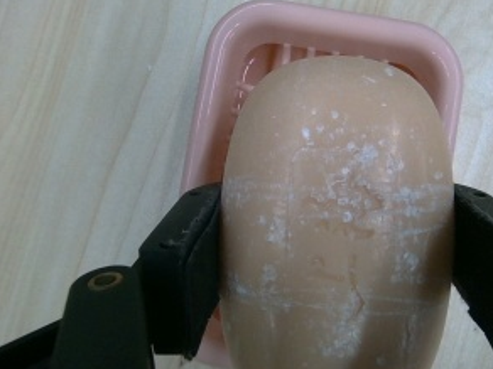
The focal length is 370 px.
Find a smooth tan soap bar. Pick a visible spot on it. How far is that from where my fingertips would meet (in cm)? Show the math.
Where the fingertips would meet: at (331, 209), depth ≈ 11.4 cm
Smooth tan soap bar: at (340, 219), depth ≈ 7.5 cm
Forward = object depth - fingertip depth = 7.5 - 11.4 = -3.9 cm
Right of the fingertips ≈ -0.2 cm
Down from the fingertips ≈ 0.0 cm
Straight-line distance = √(forward² + right² + down²) = √((-3.9)² + (-0.2)² + 0.0²) = 3.9 cm
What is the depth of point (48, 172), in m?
0.153
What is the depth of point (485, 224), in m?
0.078
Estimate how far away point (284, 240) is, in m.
0.076
